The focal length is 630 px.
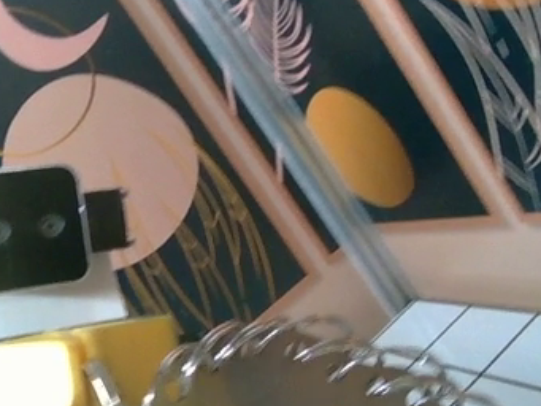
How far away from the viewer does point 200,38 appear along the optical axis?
0.85 m

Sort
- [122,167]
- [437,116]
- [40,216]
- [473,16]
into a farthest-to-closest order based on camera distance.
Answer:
[122,167], [437,116], [473,16], [40,216]

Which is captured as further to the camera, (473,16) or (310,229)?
(310,229)

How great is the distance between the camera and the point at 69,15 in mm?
778

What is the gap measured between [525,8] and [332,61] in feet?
0.84

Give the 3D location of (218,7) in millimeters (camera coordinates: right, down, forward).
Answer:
(-71, -259, 839)

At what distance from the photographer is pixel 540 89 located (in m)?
0.58

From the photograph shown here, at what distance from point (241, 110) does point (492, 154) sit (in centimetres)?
34.4

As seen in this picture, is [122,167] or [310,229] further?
[310,229]

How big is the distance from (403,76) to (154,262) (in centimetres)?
37.5

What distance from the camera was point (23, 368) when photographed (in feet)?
0.41

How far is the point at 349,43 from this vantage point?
0.72 metres

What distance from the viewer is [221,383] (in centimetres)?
13.0

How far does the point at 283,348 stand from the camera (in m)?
0.14

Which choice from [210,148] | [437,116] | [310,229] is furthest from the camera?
[310,229]

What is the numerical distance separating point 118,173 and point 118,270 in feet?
0.41

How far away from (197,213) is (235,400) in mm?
714

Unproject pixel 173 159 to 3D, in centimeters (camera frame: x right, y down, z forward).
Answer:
(-12.9, -5.8, 82.9)

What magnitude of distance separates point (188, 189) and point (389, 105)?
0.911 ft

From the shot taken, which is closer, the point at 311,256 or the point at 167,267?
the point at 167,267

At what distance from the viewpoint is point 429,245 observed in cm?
83.9

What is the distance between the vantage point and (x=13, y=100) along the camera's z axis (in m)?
0.74

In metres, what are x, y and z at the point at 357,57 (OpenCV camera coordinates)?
(0.094, -0.161, 0.723)
